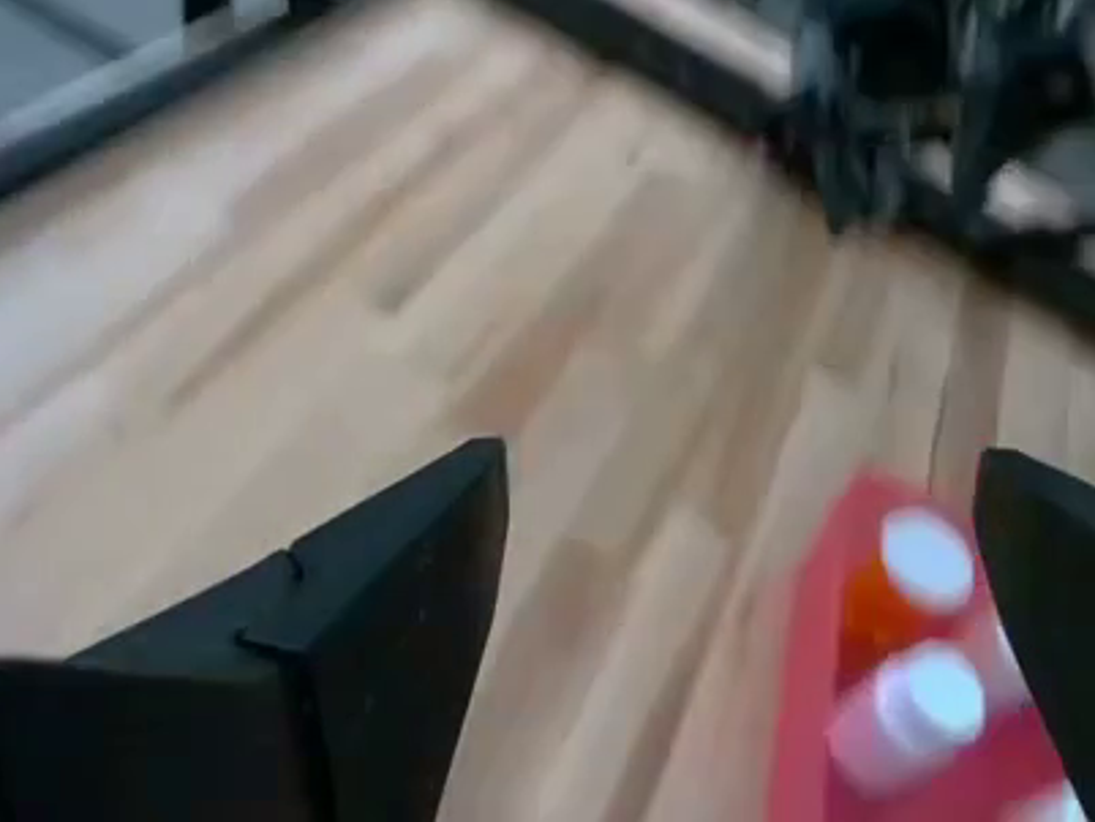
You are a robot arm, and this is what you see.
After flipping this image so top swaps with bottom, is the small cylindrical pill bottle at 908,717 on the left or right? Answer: Right.
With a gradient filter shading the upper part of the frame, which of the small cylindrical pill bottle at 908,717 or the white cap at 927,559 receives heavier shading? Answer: The white cap.
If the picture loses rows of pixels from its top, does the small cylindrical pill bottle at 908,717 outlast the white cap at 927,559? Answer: Yes.
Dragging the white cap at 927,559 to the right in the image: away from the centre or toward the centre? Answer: Away from the centre.
